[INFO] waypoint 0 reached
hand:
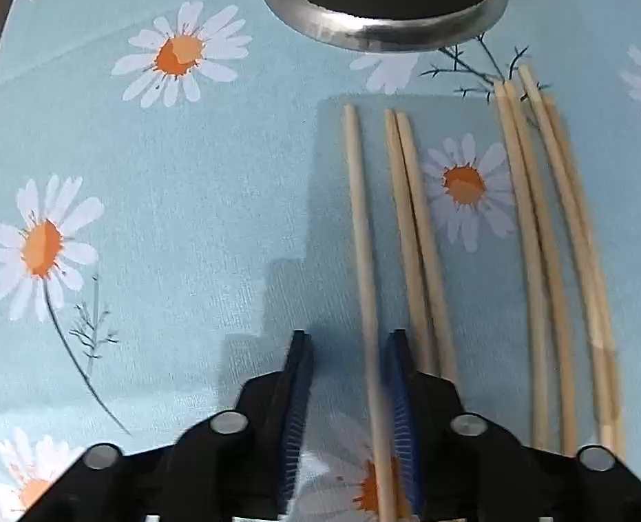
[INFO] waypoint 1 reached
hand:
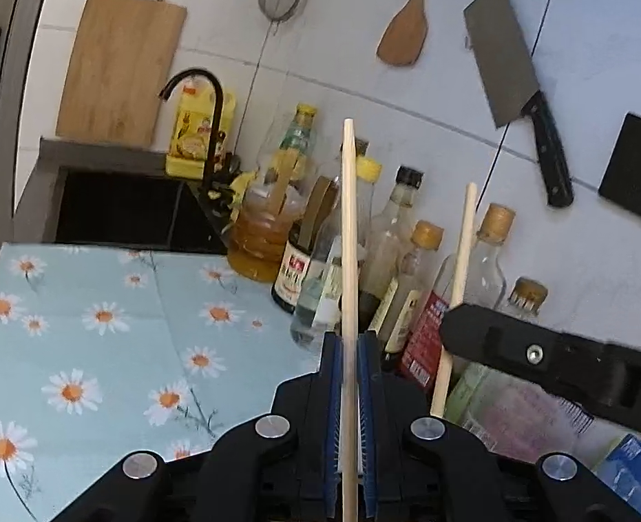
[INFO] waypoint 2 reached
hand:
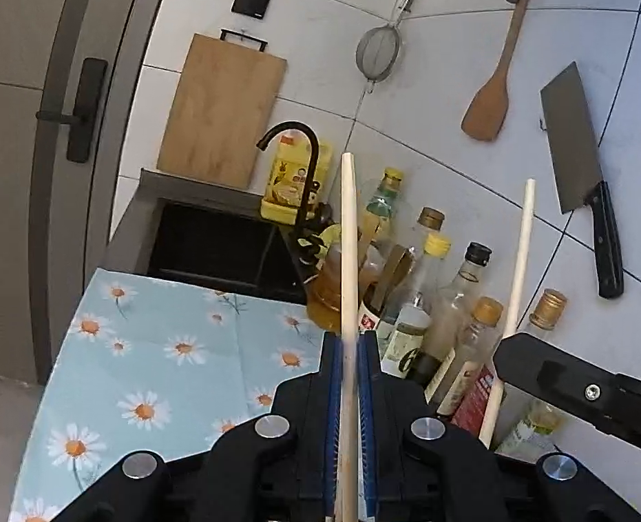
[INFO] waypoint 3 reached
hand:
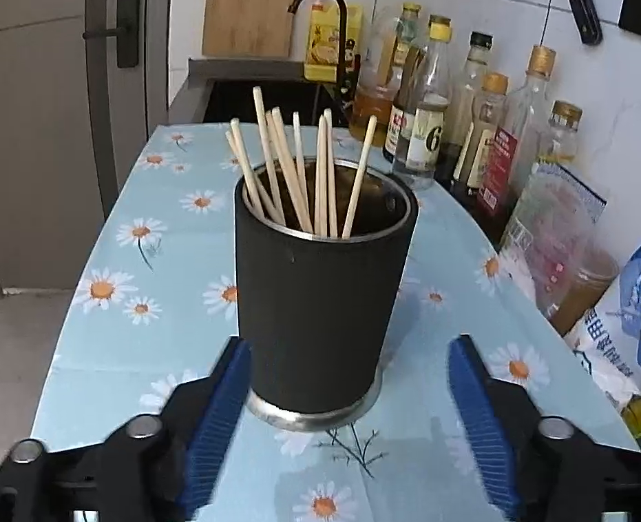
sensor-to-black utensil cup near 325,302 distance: 0.230 m
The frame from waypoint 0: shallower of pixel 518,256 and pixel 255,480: pixel 255,480
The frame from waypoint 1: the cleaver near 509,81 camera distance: 0.422 m
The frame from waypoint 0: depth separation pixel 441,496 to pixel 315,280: 0.070 m
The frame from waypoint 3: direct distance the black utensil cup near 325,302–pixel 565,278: 0.262 m
